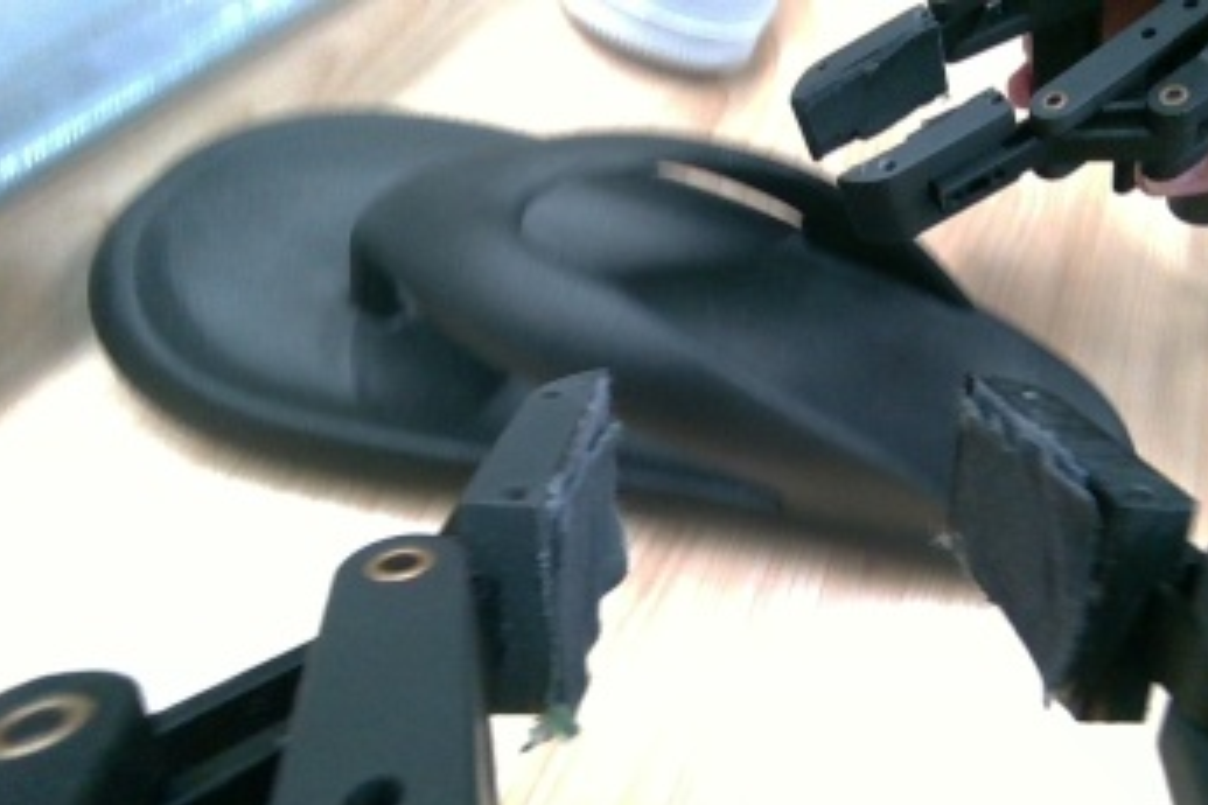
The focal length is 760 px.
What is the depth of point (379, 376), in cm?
17.8
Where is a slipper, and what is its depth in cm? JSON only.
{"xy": [372, 267], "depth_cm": 17.4}
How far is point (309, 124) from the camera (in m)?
0.203
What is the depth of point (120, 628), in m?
0.153
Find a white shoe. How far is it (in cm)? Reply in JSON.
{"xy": [698, 36], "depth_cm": 26.8}
